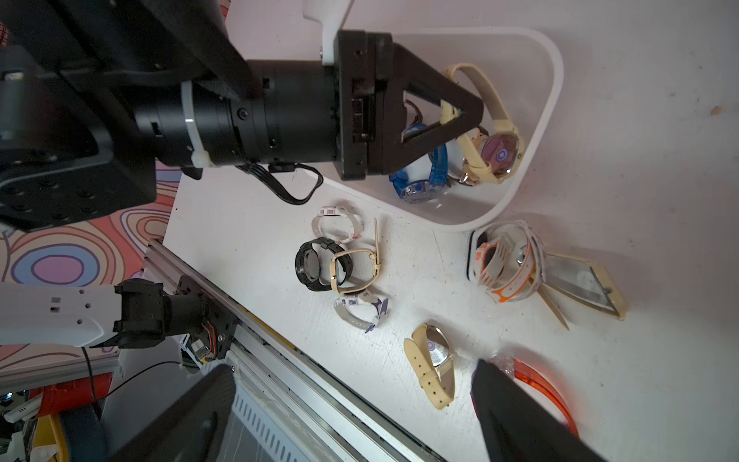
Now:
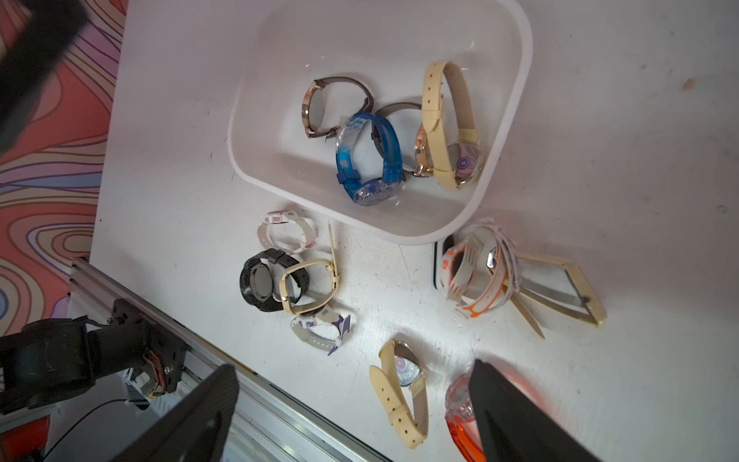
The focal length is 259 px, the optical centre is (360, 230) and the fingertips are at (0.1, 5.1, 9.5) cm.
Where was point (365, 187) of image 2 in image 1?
[412, 185]
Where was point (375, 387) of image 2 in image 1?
[408, 357]
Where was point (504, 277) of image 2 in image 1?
[531, 270]
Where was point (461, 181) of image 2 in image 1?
[499, 176]
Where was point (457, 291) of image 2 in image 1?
[487, 280]
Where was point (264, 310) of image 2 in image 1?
[312, 289]
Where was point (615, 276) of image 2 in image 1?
[640, 278]
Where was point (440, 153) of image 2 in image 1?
[472, 153]
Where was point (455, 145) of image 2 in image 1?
[492, 139]
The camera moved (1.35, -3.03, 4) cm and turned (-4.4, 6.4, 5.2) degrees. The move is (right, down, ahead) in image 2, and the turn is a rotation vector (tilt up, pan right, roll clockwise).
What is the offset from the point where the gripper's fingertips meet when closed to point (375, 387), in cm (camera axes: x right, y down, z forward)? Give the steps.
In image 1: (408, 357)
Lens distortion: small
Corrected for the turn = (408, 357) rotated by (4.4, -6.4, -5.2) degrees = (387, 328)
Shift in y = 328 - 387 = -59 px
Pixels from centre = 328 - 230 = 98 px
Depth = (focal length × move down - pixels from centre × move ahead) / shift = (259 × (-3.03) - 98 × 4) / (-59) = (-784.77 - 392) / (-59) = -1176.77 / (-59) = 19.9 cm
Right of the camera ≈ 1.2 cm
Down from the camera ≈ 11.2 cm
From the fingertips = (right, down, depth) - fingertips = (1.2, 11.2, 19.9) - (0.1, 5.1, 9.5) = (1.1, 6.1, 10.4) cm
Would the fingertips close on that exact spot? no
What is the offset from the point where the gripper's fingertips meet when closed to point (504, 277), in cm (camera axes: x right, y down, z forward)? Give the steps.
In image 1: (531, 270)
Lens distortion: small
Corrected for the turn = (531, 270) rotated by (4.4, -6.4, -5.2) degrees = (493, 235)
Shift in y = 235 - 277 = -42 px
Pixels from centre = 235 - 230 = 5 px
Depth = (focal length × move down - pixels from centre × move ahead) / shift = (259 × (-3.03) - 5 × 4) / (-42) = (-784.77 - 20) / (-42) = -804.77 / (-42) = 19.2 cm
Right of the camera ≈ 10.7 cm
Down from the camera ≈ 3.2 cm
From the fingertips = (right, down, depth) - fingertips = (10.7, 3.2, 19.2) - (0.1, 5.1, 9.5) = (10.6, -1.9, 9.7) cm
Would the fingertips close on that exact spot? no
